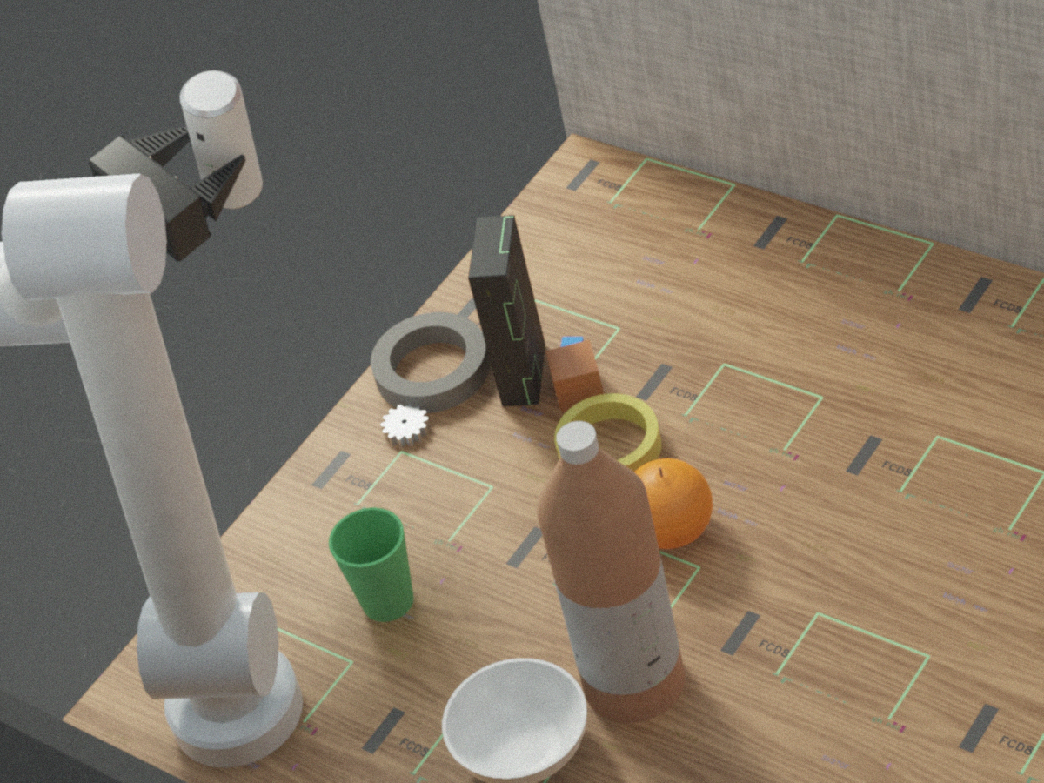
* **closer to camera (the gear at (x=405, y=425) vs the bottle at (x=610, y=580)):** The bottle
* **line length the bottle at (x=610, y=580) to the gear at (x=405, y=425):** 0.46 meters
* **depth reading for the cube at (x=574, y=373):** 2.29 meters
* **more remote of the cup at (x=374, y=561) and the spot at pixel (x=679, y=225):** The spot at pixel (x=679, y=225)
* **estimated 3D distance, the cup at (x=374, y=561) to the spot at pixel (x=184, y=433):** 0.26 meters
